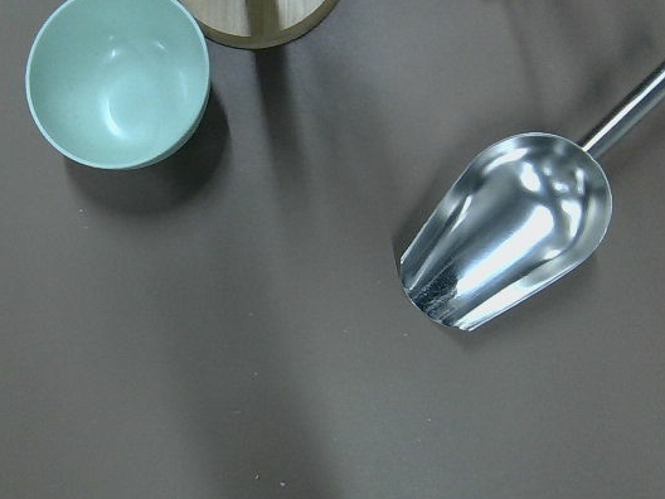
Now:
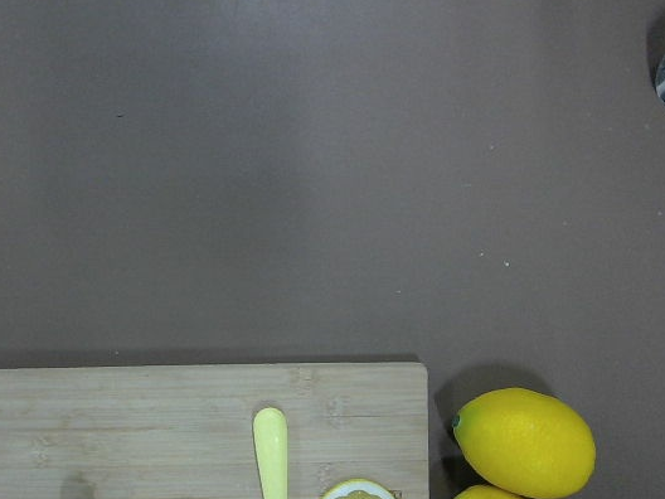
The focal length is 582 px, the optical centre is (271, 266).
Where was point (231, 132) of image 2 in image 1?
[25, 389]
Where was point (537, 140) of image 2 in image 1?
[296, 362]
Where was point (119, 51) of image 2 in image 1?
out of view
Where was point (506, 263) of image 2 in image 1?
[282, 484]
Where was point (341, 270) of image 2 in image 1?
out of view
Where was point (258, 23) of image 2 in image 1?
[39, 289]
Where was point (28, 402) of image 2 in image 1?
out of view
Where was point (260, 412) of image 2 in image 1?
out of view
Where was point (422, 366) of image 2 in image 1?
out of view
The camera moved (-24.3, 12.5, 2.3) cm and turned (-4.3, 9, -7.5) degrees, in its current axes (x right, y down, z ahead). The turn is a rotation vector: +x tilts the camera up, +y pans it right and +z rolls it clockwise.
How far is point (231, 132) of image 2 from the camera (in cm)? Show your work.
In image 1: (25, 389)
Lens distortion: small
Without the rotation = (25, 389) rotated by (4.3, -9, 7.5) degrees = (-100, 311)
Shift in x = -100 − 231 = -331 px
Pixels from centre = -100 − 271 = -371 px
Depth = (focal length × move right − pixels from centre × move ahead) ÷ shift = (582 × (-24.3) − (-371) × 2.3) ÷ (-331) = (-14142.6 − (-853.3)) ÷ (-331) = -13289.3 ÷ (-331) = 40.1 cm
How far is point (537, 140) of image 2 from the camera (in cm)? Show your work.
In image 1: (296, 362)
Lens distortion: small
Without the rotation = (296, 362) rotated by (4.3, -9, 7.5) degrees = (195, 315)
Shift in x = 195 − 537 = -342 px
Pixels from centre = 195 − 271 = -76 px
Depth = (focal length × move right − pixels from centre × move ahead) ÷ shift = (582 × (-24.3) − (-76) × 2.3) ÷ (-342) = (-14142.6 − (-174.8)) ÷ (-342) = -13967.8 ÷ (-342) = 40.8 cm
